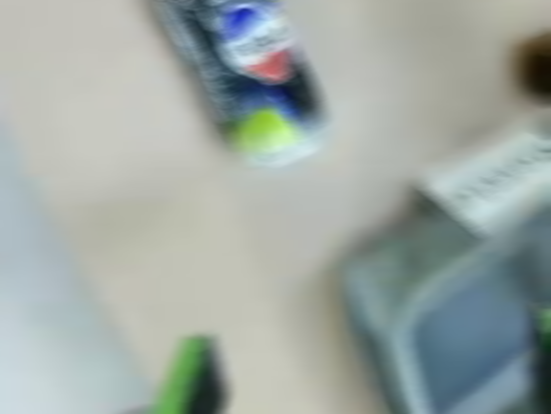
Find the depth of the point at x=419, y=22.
The camera sees the point at x=419, y=22 at a depth of 36.7 centimeters.
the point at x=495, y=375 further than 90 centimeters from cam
No
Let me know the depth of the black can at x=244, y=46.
As far as I can tell, the black can at x=244, y=46 is 29.0 centimeters from the camera.
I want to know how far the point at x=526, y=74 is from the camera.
The depth of the point at x=526, y=74 is 40.8 centimeters.
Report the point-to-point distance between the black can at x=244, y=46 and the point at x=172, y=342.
The distance separating the black can at x=244, y=46 and the point at x=172, y=342 is roughly 20.1 centimeters.
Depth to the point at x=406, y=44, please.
The camera's distance to the point at x=406, y=44 comes out to 36.9 centimeters.
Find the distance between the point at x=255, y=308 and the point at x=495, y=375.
The point at x=255, y=308 and the point at x=495, y=375 sit about 25.3 centimeters from each other.
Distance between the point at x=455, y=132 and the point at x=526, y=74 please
The straight-line distance between the point at x=455, y=132 and the point at x=526, y=74 is 8.2 centimeters.
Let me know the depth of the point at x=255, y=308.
Looking through the camera, the point at x=255, y=308 is about 38.6 centimeters away.
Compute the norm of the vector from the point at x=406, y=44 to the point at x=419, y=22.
distance from the point at x=406, y=44 to the point at x=419, y=22 is roughly 1.8 centimeters
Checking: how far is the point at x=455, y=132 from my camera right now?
The point at x=455, y=132 is at a depth of 40.2 centimeters.
